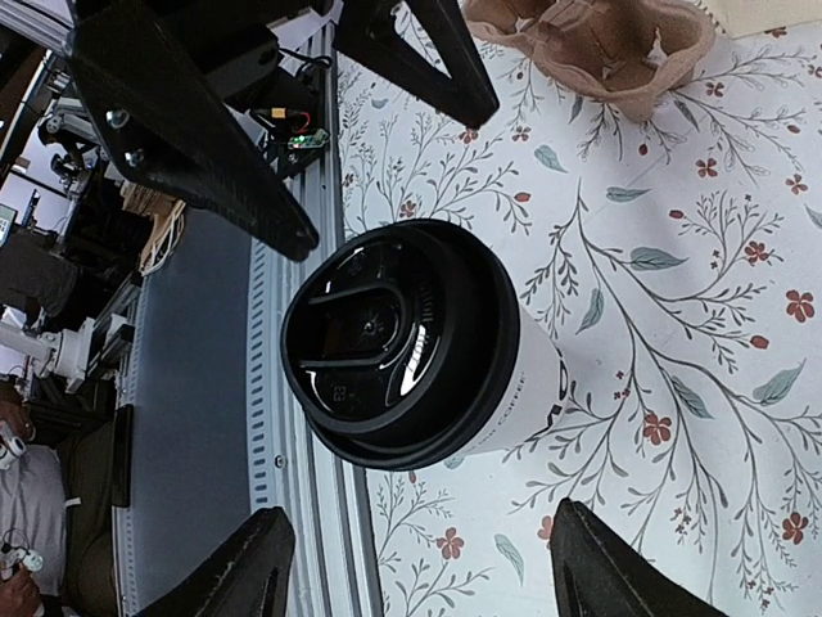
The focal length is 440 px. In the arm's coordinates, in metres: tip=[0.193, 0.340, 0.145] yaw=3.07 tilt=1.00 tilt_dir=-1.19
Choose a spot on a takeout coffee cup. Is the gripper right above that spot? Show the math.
Takeout coffee cup: at (418, 363)
Where the gripper would land: (576, 496)
Error right in the image: about -0.006 m
Error up in the image: about 0.046 m
Image right, in the arm's axes = (cos(yaw), sin(yaw)) = (cos(3.07), sin(3.07)) = (-0.997, 0.072)
Image up, in the arm's axes = (-sin(yaw), cos(yaw)) = (-0.072, -0.997)
Move = error right * image right + error up * image up = -0.006 * (-0.997, 0.072) + 0.046 * (-0.072, -0.997) = (0.003, -0.046) m
Goal = tip + move = (0.193, 0.340) + (0.003, -0.046) = (0.196, 0.294) m
Distance to move = sqrt(0.003^2 + (-0.046)^2) = 0.046 m
Lined up (within 0.02 m)? 0.046 >= 0.02, so no
